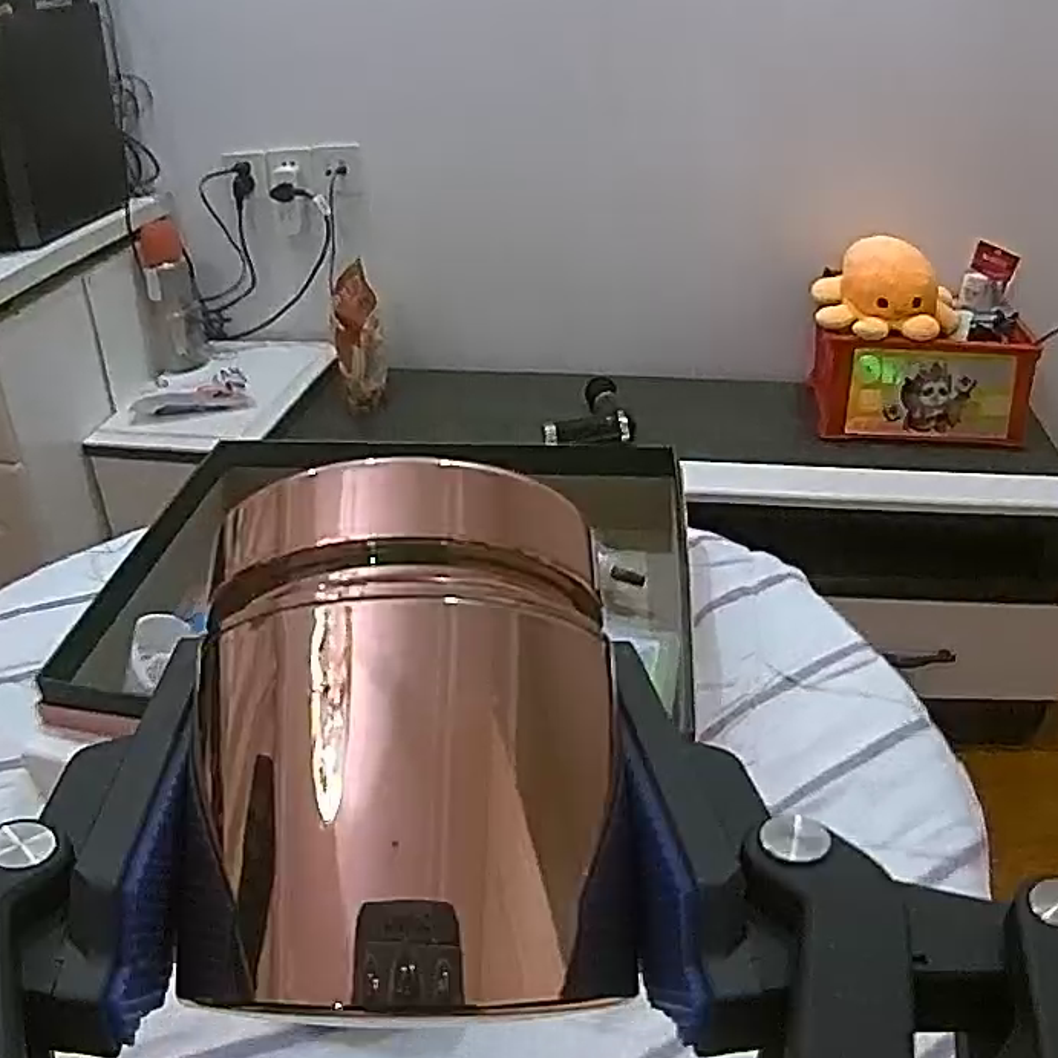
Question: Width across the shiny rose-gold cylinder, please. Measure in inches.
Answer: 1.7 inches

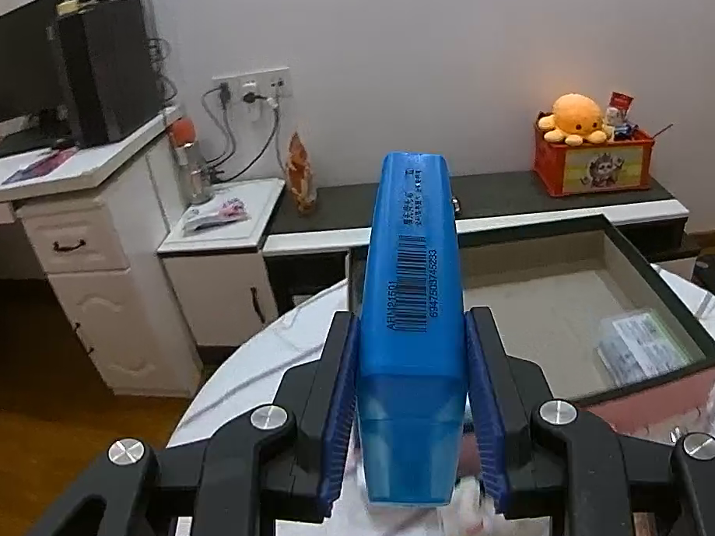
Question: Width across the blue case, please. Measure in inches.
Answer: 0.9 inches

